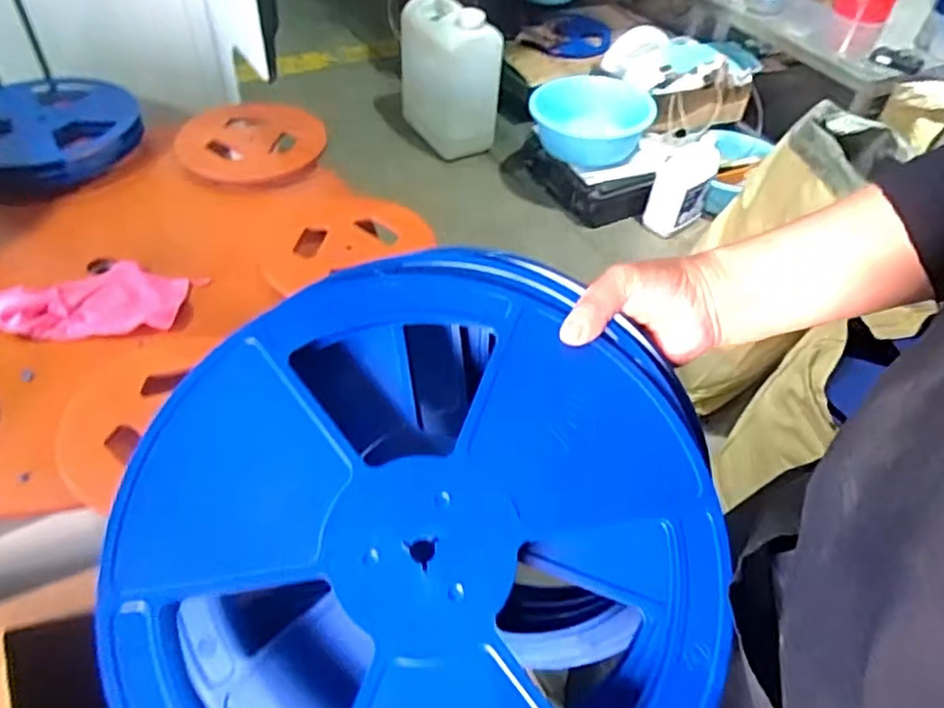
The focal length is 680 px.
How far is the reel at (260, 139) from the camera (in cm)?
127.7
